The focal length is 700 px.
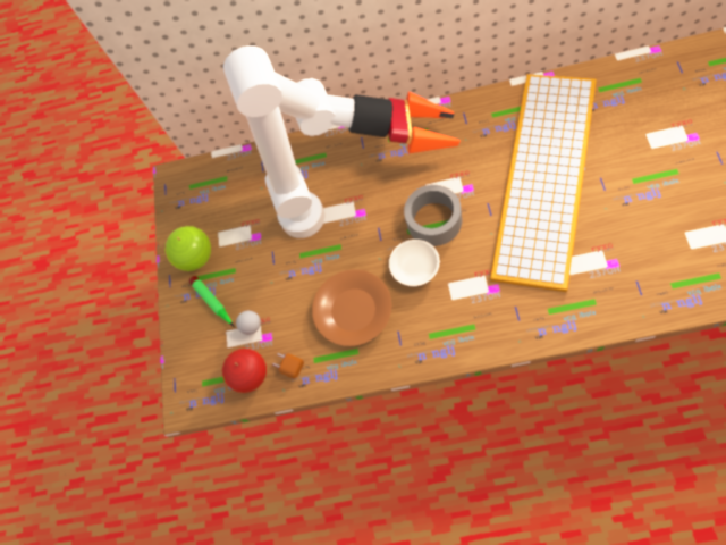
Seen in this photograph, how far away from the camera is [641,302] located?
1166mm

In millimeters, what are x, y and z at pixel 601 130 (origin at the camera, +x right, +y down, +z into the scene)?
(442, -264, 1302)

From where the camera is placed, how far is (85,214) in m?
2.333

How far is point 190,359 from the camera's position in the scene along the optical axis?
1268 millimetres

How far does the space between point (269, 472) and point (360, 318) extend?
0.840 m

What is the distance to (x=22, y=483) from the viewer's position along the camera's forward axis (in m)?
2.007

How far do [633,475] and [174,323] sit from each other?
117.9 centimetres

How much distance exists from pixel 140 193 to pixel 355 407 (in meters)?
1.036

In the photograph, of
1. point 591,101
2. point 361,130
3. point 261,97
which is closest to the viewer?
point 261,97

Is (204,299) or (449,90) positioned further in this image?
(449,90)

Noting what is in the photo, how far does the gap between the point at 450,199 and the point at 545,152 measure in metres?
0.201

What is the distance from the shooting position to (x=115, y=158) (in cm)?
240.2

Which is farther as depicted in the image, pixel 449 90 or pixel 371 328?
pixel 449 90

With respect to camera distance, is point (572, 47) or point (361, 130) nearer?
point (361, 130)

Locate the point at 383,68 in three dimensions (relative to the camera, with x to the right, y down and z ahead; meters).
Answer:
(0.046, -0.444, 1.531)

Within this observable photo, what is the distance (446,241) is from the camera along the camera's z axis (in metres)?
1.260

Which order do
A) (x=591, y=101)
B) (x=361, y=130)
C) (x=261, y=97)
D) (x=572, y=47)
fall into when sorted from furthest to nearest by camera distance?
(x=572, y=47) > (x=591, y=101) > (x=361, y=130) > (x=261, y=97)

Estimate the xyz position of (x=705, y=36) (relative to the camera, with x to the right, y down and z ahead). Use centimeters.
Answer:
(65.2, -44.9, 134.0)

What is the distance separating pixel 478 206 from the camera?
1286 millimetres

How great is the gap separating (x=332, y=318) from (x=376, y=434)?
2.412 feet

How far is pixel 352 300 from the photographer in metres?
1.253

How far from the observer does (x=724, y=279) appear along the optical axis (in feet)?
3.793

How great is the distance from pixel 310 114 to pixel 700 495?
51.78 inches
